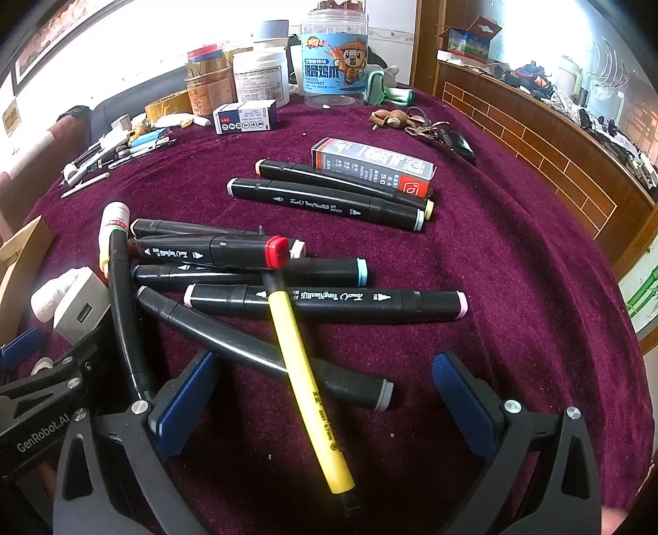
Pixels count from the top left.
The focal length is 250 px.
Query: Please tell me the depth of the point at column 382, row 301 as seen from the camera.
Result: 114mm from the camera.
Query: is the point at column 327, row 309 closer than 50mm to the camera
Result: Nope
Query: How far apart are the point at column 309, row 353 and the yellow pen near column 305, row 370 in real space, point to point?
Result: 26mm
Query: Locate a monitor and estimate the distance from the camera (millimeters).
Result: No monitor in view, so I can't say.
